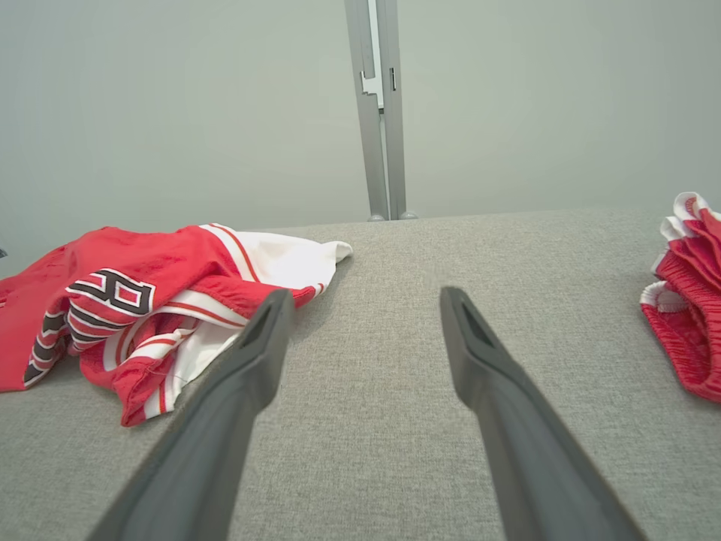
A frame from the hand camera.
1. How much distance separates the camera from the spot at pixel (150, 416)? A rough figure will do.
23 centimetres
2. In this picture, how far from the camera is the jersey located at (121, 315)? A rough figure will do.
24 centimetres
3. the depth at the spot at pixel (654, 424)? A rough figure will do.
20 centimetres
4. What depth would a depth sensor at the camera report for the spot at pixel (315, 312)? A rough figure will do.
30 centimetres
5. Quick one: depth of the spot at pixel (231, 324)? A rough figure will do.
27 centimetres
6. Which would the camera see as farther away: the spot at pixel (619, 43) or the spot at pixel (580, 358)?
The spot at pixel (619, 43)
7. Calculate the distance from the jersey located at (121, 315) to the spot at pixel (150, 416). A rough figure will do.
7 centimetres
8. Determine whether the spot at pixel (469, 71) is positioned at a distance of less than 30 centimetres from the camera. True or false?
False
